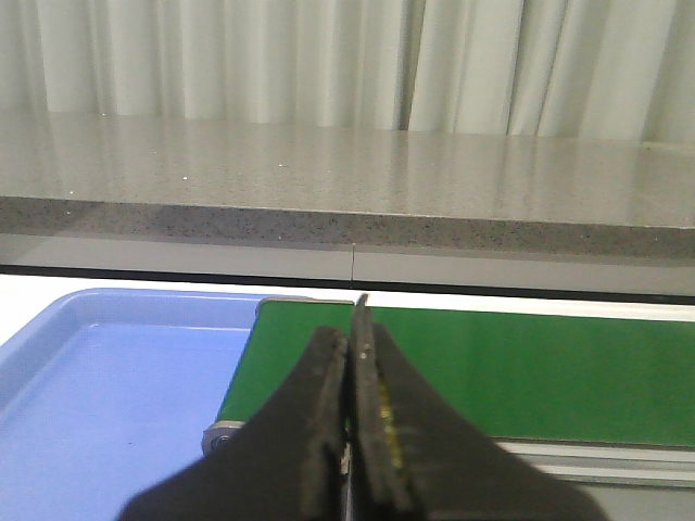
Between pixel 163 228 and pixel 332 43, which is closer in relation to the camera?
pixel 163 228

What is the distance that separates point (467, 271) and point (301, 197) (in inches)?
8.30

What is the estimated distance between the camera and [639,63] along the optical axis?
3.463ft

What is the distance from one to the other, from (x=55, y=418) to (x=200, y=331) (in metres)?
0.143

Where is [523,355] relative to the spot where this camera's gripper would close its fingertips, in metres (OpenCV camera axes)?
(0.122, 0.048, 0.256)

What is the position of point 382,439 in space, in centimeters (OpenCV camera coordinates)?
(0.5, 2.6, 7.0)

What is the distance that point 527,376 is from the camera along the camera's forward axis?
34.9 cm

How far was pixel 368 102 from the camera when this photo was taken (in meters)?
1.073

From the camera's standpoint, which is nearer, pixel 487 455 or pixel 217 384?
pixel 487 455

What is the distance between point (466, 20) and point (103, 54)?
2.265 feet

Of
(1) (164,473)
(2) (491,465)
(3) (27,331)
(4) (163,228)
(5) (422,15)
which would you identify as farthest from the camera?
(5) (422,15)

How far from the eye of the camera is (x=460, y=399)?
0.330 metres

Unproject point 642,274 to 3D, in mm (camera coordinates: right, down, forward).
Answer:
(328, 39, 603)

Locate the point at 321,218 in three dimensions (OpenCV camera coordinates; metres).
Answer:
(-0.028, -0.022, 0.583)

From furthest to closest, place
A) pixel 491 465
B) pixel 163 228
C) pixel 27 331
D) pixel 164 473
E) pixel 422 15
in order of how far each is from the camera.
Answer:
1. pixel 422 15
2. pixel 163 228
3. pixel 27 331
4. pixel 164 473
5. pixel 491 465

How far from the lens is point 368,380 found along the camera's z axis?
0.088 m

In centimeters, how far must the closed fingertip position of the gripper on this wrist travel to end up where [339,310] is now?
30.4

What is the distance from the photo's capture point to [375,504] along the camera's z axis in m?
0.064

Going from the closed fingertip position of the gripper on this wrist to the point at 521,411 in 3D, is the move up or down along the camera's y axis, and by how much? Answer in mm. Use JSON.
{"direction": "down", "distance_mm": 69}

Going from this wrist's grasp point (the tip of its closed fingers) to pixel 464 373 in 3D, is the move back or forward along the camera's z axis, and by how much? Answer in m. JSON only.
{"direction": "forward", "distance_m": 0.237}

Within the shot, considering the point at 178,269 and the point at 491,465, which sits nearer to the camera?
the point at 491,465

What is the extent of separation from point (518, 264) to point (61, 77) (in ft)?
3.070

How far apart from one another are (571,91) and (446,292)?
2.184 feet

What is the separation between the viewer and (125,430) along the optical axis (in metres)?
0.385

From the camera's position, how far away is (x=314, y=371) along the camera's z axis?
9.0cm

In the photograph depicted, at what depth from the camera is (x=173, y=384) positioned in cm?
43.3

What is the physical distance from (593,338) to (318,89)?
31.44 inches
